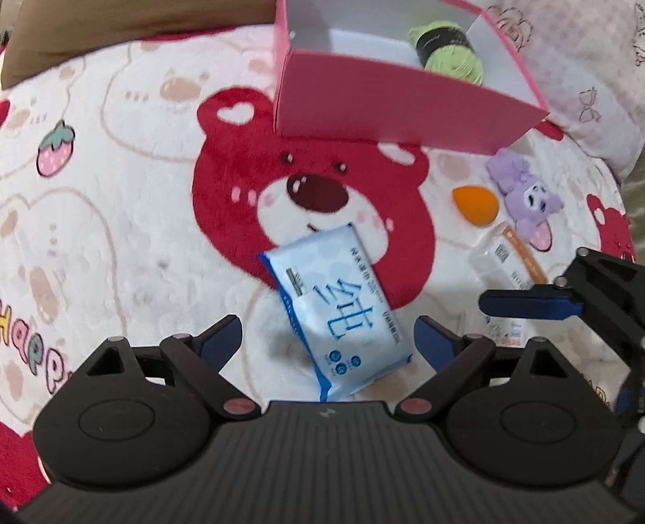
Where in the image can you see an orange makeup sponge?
x=473, y=203
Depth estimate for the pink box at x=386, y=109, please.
From the lens, the pink box at x=386, y=109 is about 0.242m away.
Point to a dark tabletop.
I can't answer that: there isn't a dark tabletop in the photo.
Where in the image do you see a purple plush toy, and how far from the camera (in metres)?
x=523, y=198, 0.287m
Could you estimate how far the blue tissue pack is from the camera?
The blue tissue pack appears at a camera distance of 0.207m.
